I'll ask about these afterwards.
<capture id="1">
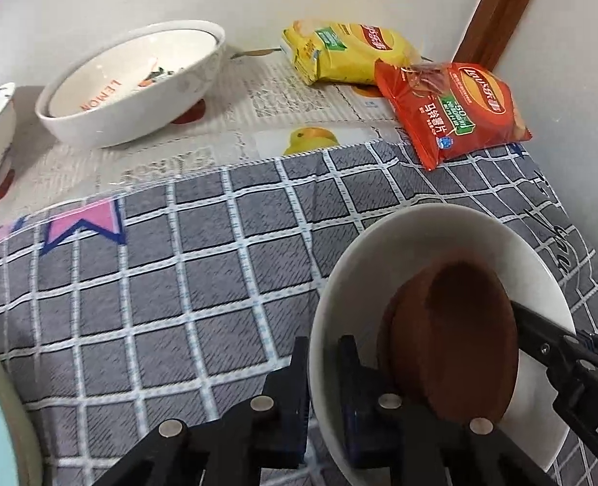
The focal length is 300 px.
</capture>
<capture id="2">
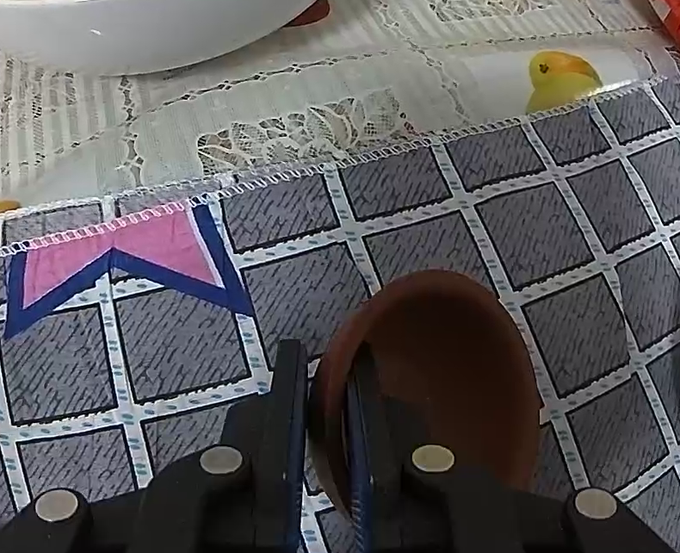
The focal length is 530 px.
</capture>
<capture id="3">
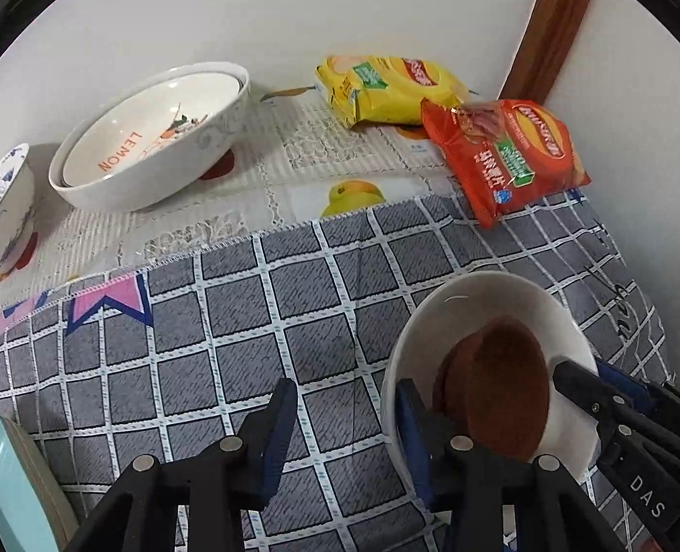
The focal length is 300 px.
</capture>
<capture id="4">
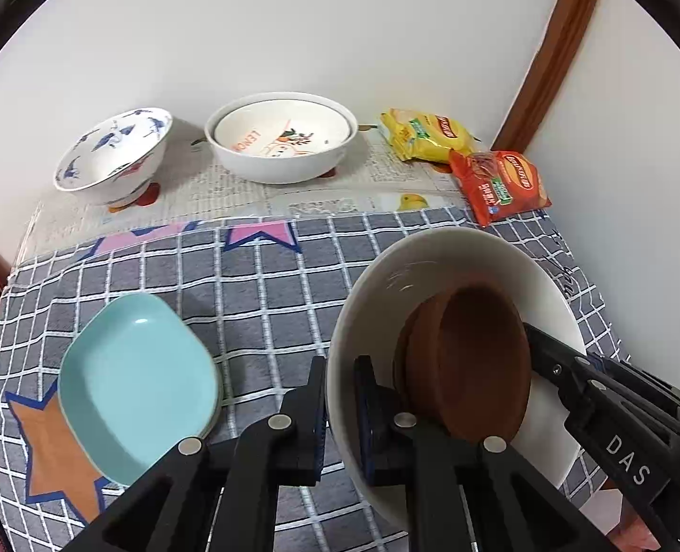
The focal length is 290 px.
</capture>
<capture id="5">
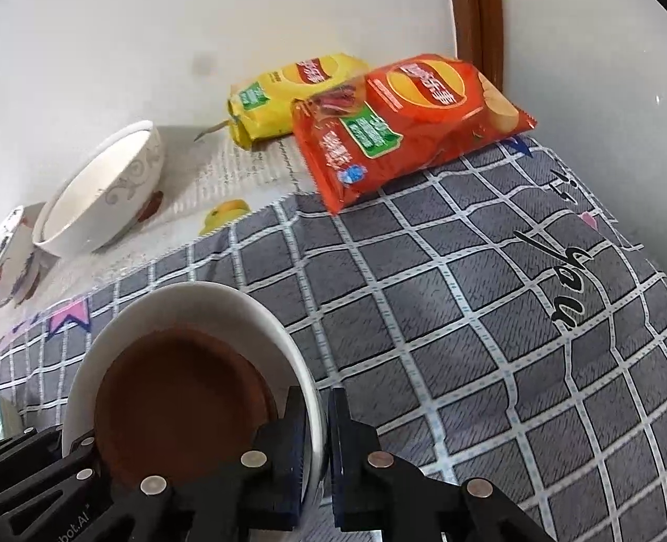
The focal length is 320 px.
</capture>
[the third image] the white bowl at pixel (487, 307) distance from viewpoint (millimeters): 139
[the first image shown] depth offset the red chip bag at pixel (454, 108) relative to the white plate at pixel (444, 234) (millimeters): 115
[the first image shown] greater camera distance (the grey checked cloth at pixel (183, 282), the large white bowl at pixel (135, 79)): large white bowl
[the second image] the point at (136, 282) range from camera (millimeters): 160
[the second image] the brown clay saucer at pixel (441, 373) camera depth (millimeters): 140
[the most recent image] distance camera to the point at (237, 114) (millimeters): 284
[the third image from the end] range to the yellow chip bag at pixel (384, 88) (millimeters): 244
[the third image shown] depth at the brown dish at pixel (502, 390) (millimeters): 114
